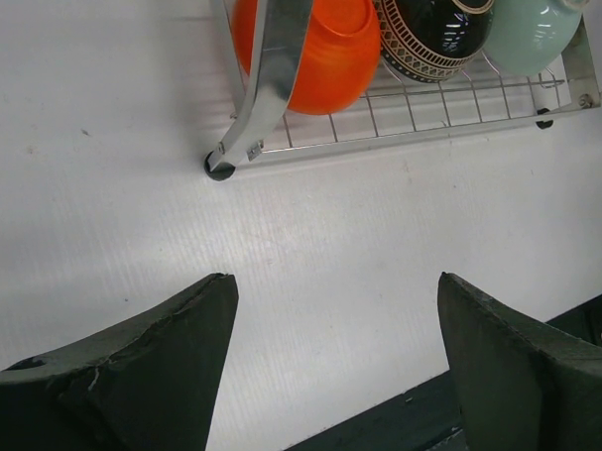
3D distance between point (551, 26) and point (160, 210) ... 0.37 m
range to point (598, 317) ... 0.49 m
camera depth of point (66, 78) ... 0.31 m
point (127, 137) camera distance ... 0.33 m
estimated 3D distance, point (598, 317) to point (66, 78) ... 0.60 m
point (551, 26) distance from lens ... 0.36 m
